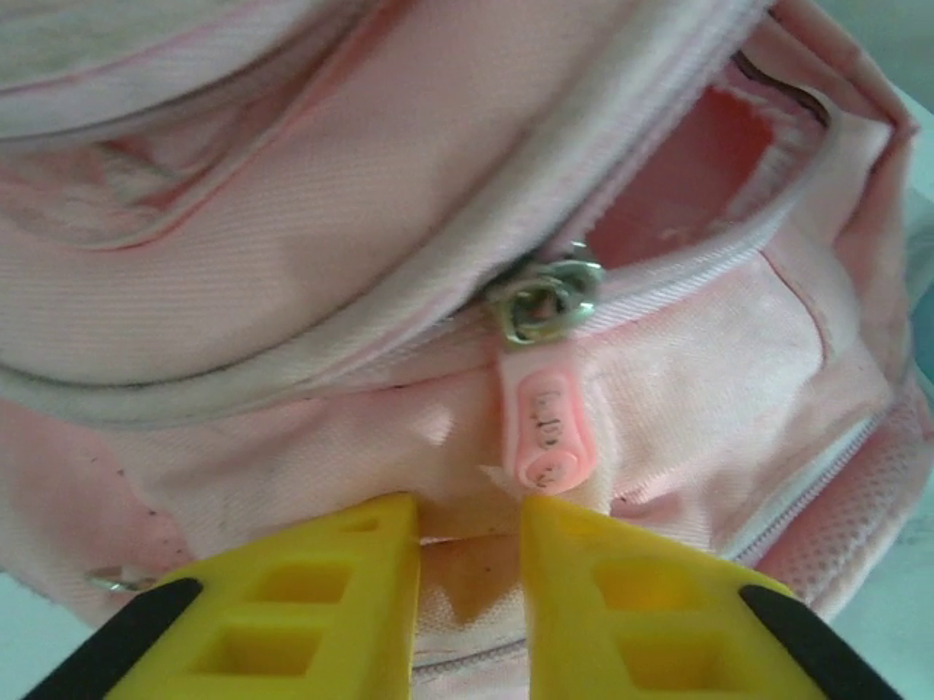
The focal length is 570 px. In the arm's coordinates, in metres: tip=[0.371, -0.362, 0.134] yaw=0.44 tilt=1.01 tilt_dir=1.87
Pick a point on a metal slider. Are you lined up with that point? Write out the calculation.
Metal slider: at (547, 305)
Spot straight below the gripper: (470, 525)
Offset right in the picture ≈ 0.002 m
Offset up in the picture ≈ 0.022 m
Picture right, in the arm's axes = (cos(yaw), sin(yaw)) = (cos(0.44), sin(0.44)) = (0.905, 0.426)
Picture up, in the arm's axes = (-sin(yaw), cos(yaw)) = (-0.426, 0.905)
Move = offset right × picture right + offset up × picture up = 0.002 × (0.905, 0.426) + 0.022 × (-0.426, 0.905) = (-0.008, 0.021) m
New position = tip + move = (0.371, -0.362) + (-0.008, 0.021) = (0.363, -0.341) m
Length of the move = √((-0.008)² + 0.021²) = 0.022 m
Lined up (within 0.02 m)? 0.022 ≥ 0.02, so no
